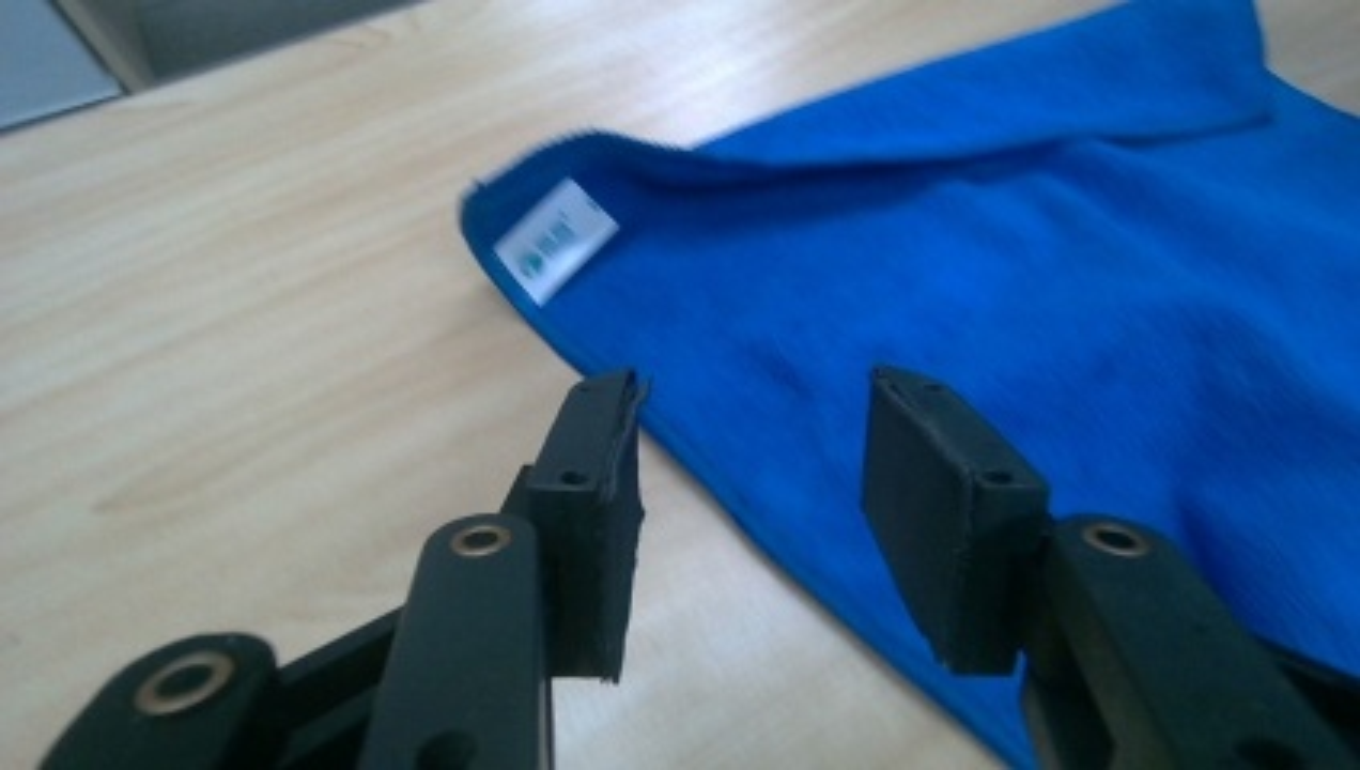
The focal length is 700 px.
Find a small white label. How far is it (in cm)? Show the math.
Pixel: (550, 245)
Opposite edges: (516, 277), (593, 200)
Span in pixels = sqrt((593 - 516)^2 + (277 - 200)^2) = 109 px
Actual span: about 3.4 cm
Depth = focal length * actual span / span in pixels = 700 * 3.4 / 109 = 21.8 cm
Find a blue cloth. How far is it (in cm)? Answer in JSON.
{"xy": [1047, 222], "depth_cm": 22.6}
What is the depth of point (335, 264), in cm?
22.5
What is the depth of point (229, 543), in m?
0.176
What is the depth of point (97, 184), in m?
0.247
